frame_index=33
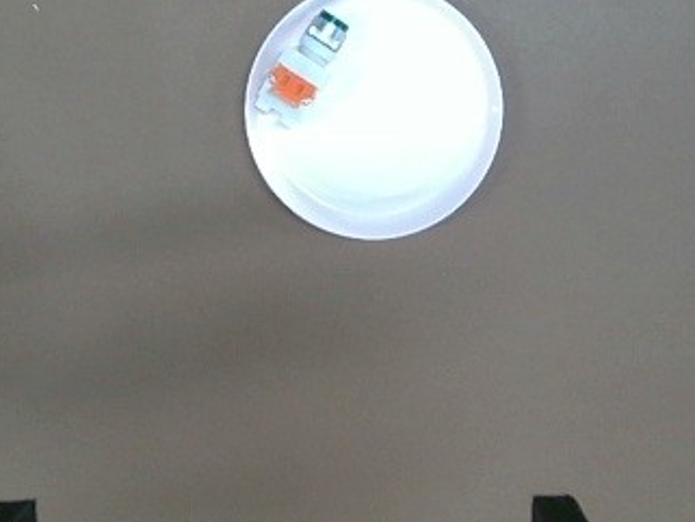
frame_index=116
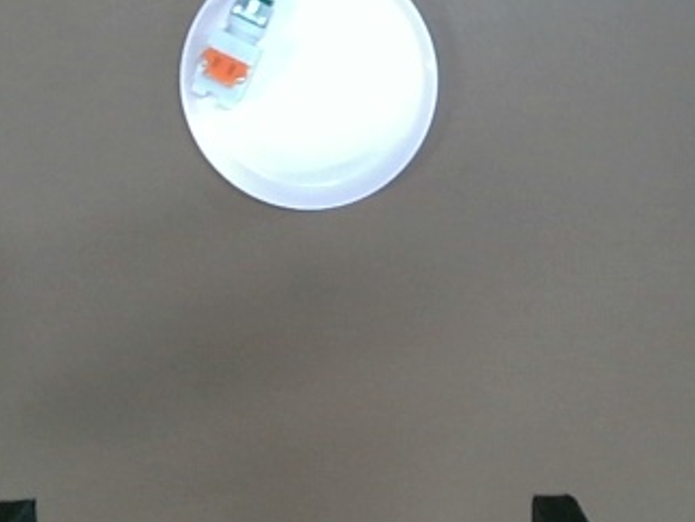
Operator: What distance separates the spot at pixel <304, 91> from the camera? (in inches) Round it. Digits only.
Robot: 24
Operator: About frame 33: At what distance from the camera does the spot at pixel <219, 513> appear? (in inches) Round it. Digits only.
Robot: 27
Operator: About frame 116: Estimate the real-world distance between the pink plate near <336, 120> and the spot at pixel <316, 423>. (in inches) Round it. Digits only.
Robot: 9
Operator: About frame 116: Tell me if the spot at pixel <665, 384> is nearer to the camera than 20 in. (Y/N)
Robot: N
